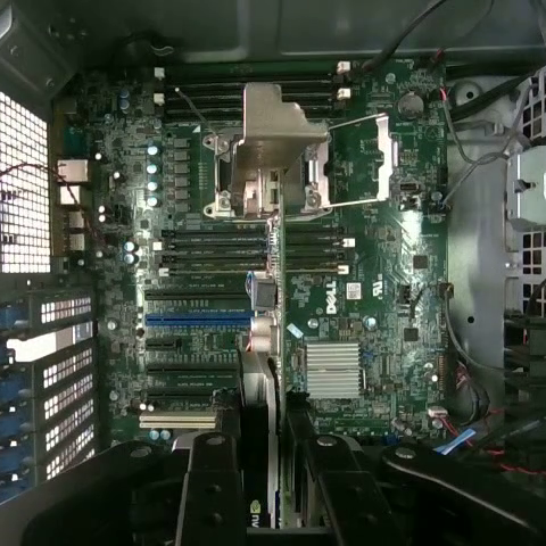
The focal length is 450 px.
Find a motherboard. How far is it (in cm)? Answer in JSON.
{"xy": [333, 164], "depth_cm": 35.6}
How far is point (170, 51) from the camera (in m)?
0.344
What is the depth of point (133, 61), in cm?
35.4
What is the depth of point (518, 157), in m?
0.276
